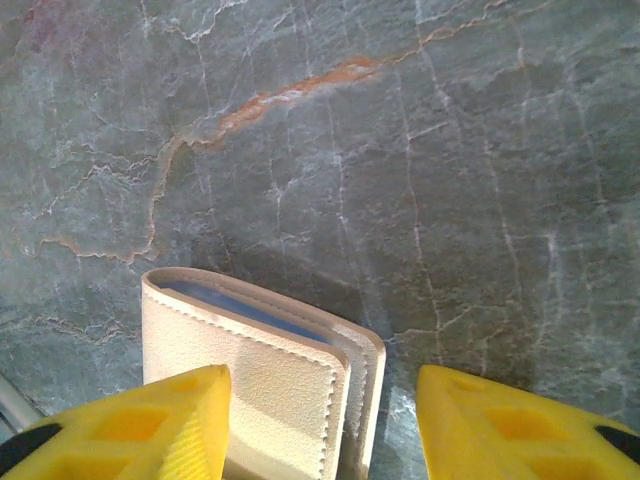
- nearer to lens (the point at 52,389 / the point at 419,140): The point at 419,140.
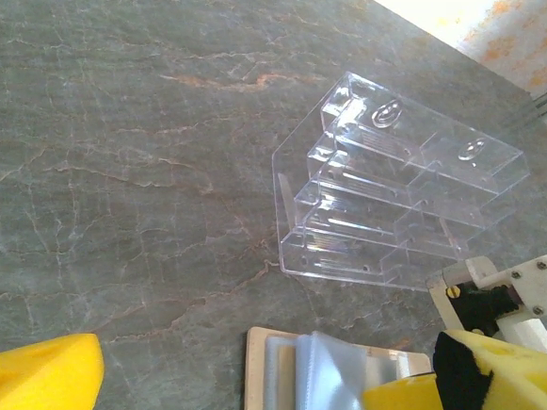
- nearer to lens (the point at 298,287 / the point at 509,296): The point at 509,296.
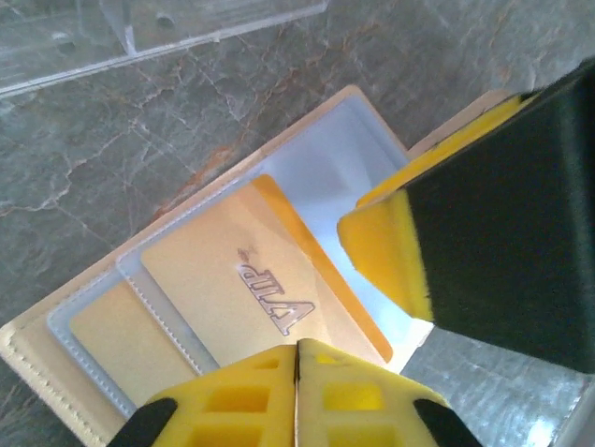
- nearer to lens (the point at 453,368 / the point at 187,275): The point at 187,275.
